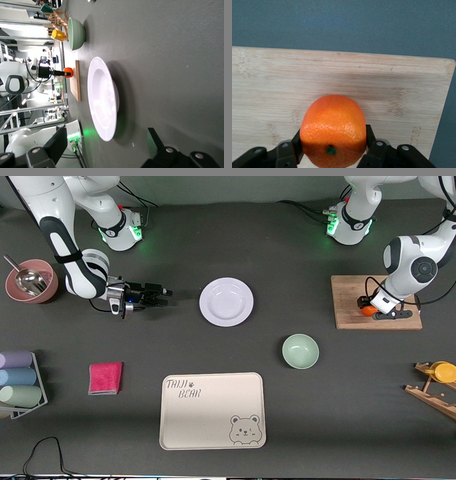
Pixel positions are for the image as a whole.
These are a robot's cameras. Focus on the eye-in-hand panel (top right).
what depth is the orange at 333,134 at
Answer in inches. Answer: 4.5 inches from the camera.
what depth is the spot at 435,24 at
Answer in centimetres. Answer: Estimated at 14.8 centimetres.
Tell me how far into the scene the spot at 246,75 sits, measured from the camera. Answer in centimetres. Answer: About 15.9 centimetres from the camera.
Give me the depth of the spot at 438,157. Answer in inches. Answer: The depth is 7.7 inches.
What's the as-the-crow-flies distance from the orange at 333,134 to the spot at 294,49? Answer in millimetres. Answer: I get 109 millimetres.
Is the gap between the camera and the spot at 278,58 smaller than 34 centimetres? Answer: Yes.
